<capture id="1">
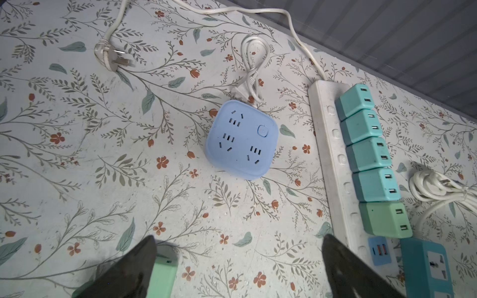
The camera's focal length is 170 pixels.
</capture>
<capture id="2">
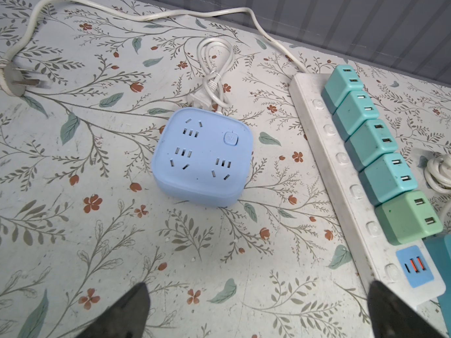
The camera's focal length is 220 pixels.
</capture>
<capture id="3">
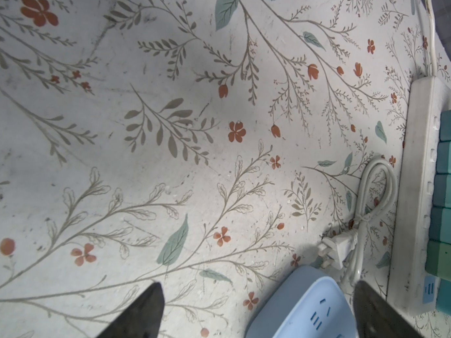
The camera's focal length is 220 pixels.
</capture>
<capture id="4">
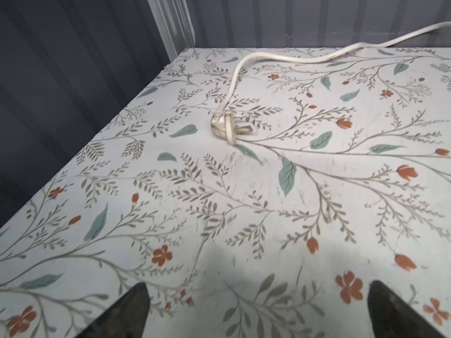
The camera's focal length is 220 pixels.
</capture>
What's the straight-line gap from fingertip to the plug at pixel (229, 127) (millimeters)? ~142 mm
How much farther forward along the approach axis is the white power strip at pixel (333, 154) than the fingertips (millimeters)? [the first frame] ~177 mm
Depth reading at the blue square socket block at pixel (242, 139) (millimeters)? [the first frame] ~240 mm
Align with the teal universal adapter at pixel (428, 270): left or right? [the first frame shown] right
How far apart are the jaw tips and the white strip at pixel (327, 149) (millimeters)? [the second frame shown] ~218 mm
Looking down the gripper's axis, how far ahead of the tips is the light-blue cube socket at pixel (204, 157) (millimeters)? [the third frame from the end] ~151 mm
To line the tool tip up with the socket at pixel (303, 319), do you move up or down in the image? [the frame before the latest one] down
